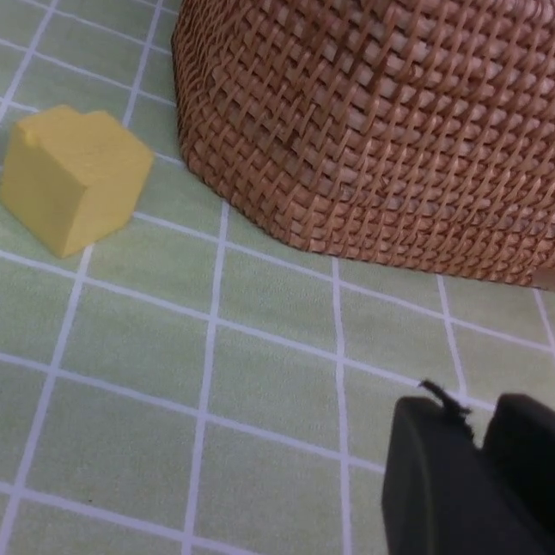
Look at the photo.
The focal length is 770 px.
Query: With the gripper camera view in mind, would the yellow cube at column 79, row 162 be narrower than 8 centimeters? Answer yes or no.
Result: yes
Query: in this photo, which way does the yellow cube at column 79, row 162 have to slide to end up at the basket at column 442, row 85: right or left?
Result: right
